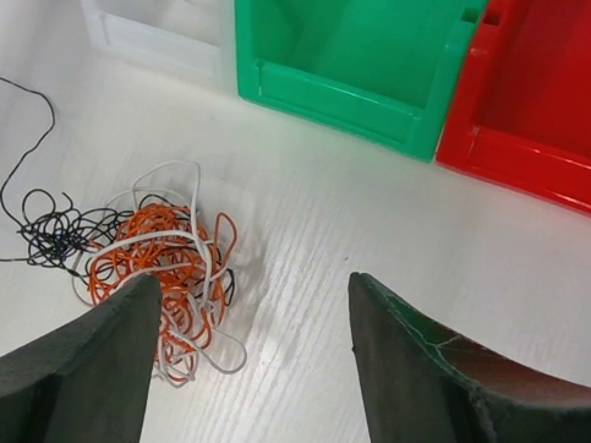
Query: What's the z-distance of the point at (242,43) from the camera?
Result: It's 29.0 cm away.
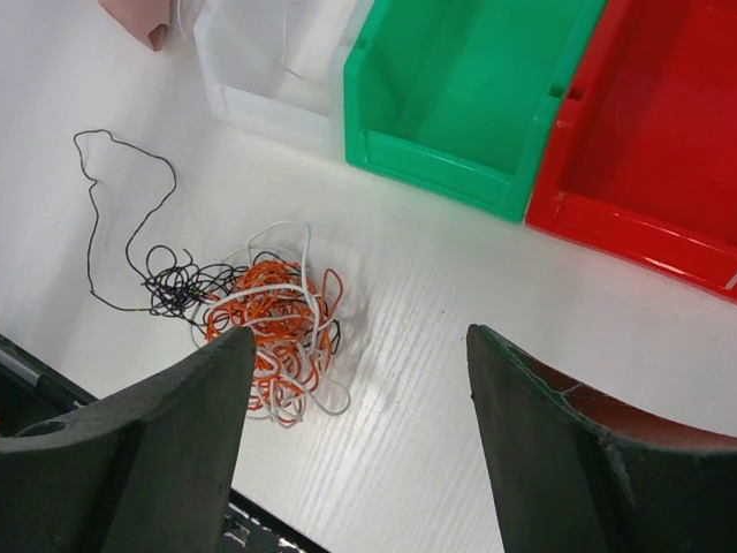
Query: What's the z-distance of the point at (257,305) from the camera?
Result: It's 31.6 cm away.
